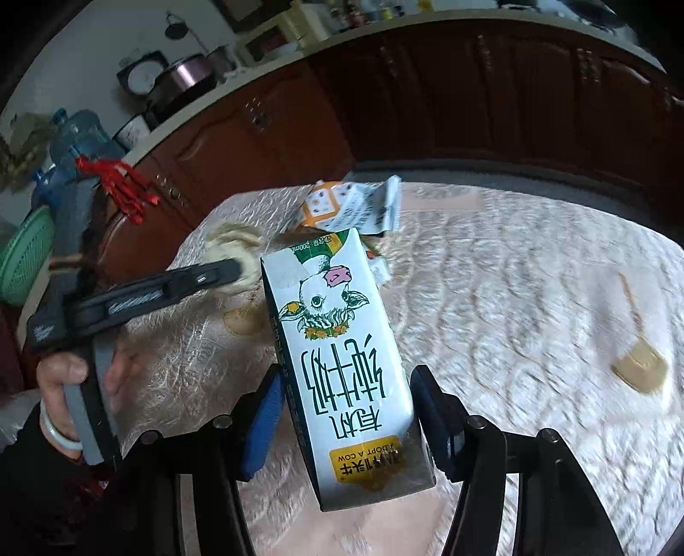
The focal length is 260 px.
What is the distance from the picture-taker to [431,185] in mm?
251

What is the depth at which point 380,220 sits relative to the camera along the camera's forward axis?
8.92 inches

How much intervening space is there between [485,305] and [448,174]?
1152mm

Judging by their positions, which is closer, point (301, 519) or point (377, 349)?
point (377, 349)

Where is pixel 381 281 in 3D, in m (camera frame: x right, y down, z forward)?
(0.029, -0.018, 0.204)

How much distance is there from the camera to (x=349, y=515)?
0.12 metres

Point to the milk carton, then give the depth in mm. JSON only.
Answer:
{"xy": [337, 341], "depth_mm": 101}

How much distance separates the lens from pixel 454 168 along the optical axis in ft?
3.52

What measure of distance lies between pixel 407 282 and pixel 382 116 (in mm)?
1180

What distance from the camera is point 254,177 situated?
83.8cm

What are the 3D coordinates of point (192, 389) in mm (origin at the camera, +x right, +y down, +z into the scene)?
(-150, 84, 221)

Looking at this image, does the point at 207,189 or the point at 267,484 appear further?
the point at 207,189

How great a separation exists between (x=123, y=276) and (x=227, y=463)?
76.3cm

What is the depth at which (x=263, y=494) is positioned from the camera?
141mm

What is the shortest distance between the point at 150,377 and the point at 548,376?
0.40 metres

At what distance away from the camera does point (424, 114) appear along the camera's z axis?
0.90 meters

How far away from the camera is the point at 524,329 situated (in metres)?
0.14

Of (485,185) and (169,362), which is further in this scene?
(485,185)
